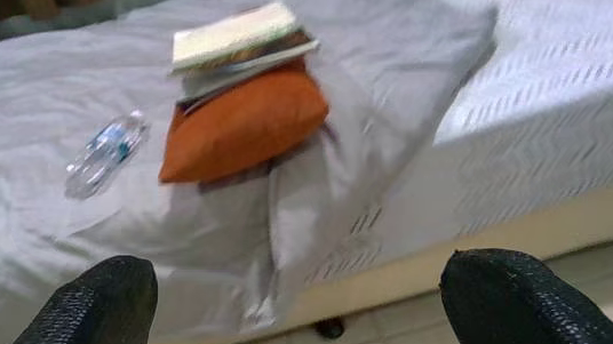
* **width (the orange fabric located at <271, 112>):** 9.9 centimetres
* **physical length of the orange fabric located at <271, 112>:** 22.2 centimetres
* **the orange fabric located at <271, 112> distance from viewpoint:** 58.4 centimetres
